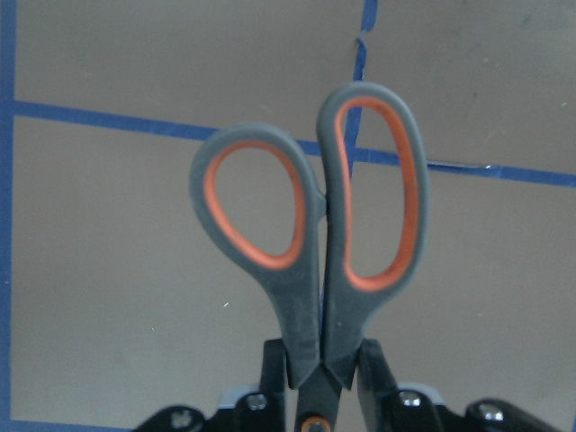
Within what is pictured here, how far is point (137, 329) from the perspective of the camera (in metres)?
0.317

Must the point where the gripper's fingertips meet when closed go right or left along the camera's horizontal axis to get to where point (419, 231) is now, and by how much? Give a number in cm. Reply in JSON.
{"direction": "right", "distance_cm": 7.7}

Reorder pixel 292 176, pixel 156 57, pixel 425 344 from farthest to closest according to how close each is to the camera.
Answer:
pixel 425 344
pixel 156 57
pixel 292 176

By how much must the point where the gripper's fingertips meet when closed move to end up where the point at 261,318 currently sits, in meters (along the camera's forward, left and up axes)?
(0.163, 0.034, -0.020)

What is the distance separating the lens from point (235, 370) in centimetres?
33.0

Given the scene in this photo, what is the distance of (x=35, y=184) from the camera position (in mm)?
292

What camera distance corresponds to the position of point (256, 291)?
31.9 cm

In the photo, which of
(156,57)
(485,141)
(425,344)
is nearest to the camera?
(156,57)

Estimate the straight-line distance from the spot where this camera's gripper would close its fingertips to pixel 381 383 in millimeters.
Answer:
39

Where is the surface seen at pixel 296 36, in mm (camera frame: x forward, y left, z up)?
(290, -5, 126)

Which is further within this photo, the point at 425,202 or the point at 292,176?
the point at 425,202

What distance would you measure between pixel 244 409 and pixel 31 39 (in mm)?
284

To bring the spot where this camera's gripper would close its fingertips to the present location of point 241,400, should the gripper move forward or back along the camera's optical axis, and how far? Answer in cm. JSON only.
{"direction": "back", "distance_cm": 4.5}

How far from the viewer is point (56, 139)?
28.8 cm

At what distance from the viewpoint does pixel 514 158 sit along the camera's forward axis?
1.047 ft

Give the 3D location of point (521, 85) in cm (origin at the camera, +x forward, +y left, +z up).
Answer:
(31.0, -17.3, 9.8)

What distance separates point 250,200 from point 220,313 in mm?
91

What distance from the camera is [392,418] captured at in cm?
10.6

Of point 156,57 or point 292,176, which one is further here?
point 156,57

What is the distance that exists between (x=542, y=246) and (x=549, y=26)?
16.6 cm

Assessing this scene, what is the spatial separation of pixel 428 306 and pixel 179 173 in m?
0.219

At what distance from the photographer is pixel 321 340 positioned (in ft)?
0.500

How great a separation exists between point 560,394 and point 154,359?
34.3 centimetres

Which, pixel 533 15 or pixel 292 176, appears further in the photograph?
pixel 533 15

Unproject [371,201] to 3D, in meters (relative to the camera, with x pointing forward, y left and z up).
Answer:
(0.315, -0.062, 0.012)

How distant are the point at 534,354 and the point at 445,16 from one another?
280 mm

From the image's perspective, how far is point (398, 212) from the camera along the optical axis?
1.046 ft
